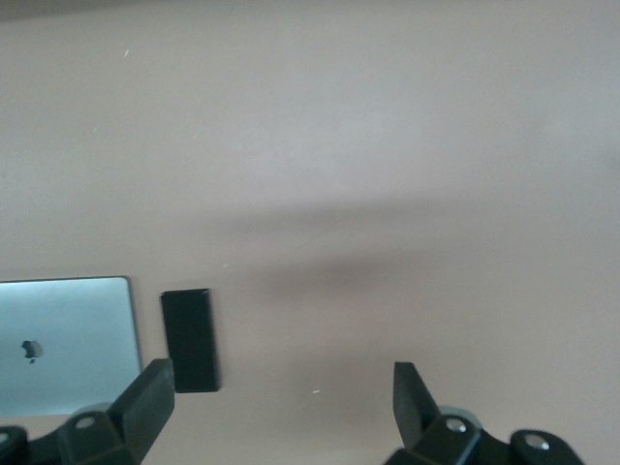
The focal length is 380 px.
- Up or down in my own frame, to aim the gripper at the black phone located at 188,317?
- Down.
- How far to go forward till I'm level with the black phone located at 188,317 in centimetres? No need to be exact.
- 37 cm.
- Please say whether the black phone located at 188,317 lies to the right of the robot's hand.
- Nope.
